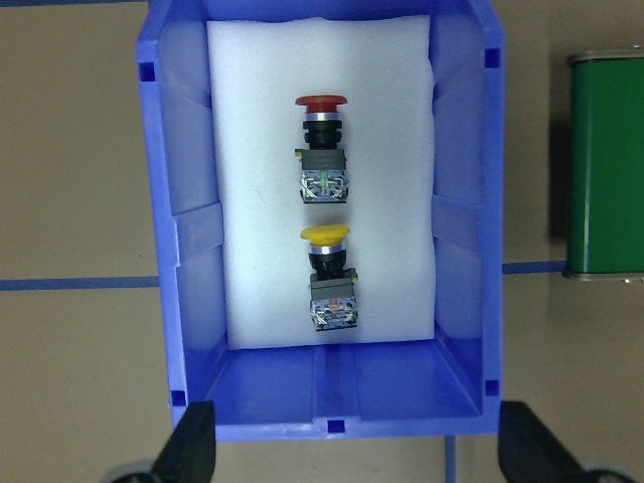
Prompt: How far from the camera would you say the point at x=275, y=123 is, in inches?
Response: 14.5

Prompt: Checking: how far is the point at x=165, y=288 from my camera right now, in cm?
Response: 27.5

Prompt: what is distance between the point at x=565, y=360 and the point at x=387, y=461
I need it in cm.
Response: 18.9

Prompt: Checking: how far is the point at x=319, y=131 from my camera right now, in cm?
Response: 33.9

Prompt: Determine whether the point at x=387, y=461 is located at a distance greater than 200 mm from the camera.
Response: Yes.

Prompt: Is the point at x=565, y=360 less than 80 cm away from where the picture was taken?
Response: Yes.

